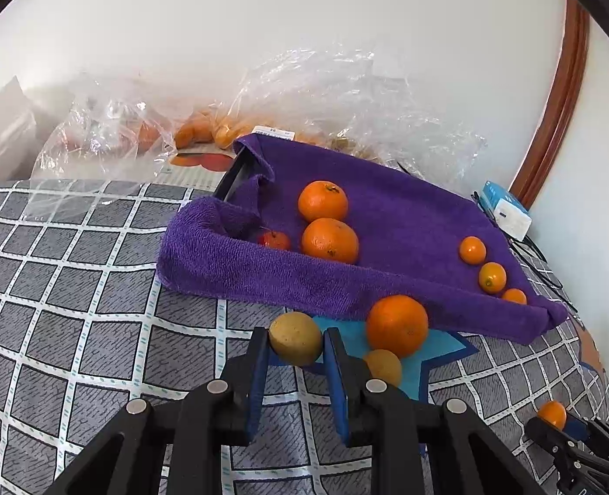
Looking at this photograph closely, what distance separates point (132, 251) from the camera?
0.529 feet

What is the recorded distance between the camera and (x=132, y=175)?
211mm

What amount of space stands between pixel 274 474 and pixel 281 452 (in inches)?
0.45

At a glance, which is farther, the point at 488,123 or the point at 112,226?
the point at 488,123

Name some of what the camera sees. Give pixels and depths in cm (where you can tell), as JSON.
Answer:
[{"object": "white-blue box", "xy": [505, 213], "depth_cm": 41.0}, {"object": "large orange", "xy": [397, 325], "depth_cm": 14.2}, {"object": "small red fruit", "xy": [273, 240]}, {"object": "purple towel", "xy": [396, 230], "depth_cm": 26.9}, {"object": "yellow-brown round fruit", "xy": [295, 337], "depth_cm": 10.7}]

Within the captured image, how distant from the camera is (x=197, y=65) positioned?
13.17 inches

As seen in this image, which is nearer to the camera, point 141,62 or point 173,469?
point 173,469

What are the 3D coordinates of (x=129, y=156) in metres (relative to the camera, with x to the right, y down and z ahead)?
(-0.172, -0.094, 0.216)

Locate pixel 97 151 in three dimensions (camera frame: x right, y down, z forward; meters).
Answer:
(-0.212, -0.105, 0.205)

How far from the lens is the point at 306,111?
1.199 ft

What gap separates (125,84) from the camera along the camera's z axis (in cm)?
23.8

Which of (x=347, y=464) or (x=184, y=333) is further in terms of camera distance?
(x=184, y=333)

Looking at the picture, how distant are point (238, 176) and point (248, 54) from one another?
0.266 metres

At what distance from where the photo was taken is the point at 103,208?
18.1cm

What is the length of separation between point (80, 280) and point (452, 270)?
1.045 ft

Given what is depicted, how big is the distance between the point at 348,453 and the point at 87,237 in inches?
8.87

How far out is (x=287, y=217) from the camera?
0.232 metres

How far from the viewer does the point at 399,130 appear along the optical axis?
38.5cm
